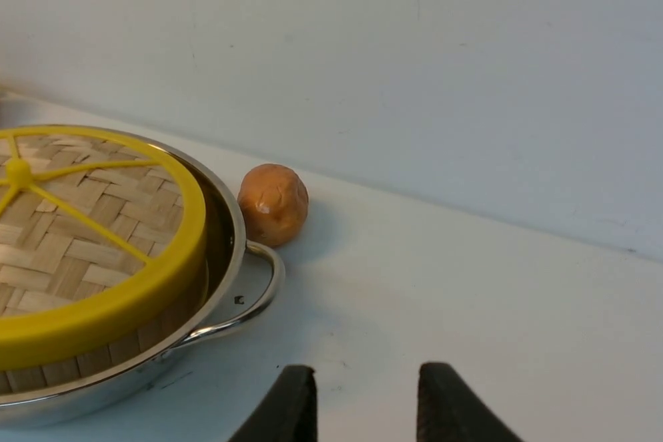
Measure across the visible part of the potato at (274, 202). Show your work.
Actual span ≈ 7.1 cm
Opposite edges: (264, 164), (285, 243)
Apparent span = √((285 - 264)² + (243 - 164)²) = 82 px
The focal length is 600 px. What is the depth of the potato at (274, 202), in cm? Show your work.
Distance from the camera = focal length × actual span / apparent span = 600 × 7.1 / 82 = 52.0 cm
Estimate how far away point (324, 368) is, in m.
0.445
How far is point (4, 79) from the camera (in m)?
0.667
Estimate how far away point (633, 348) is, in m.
0.506
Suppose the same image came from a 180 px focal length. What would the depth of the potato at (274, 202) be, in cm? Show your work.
Distance from the camera = focal length × actual span / apparent span = 180 × 7.1 / 82 = 15.6 cm
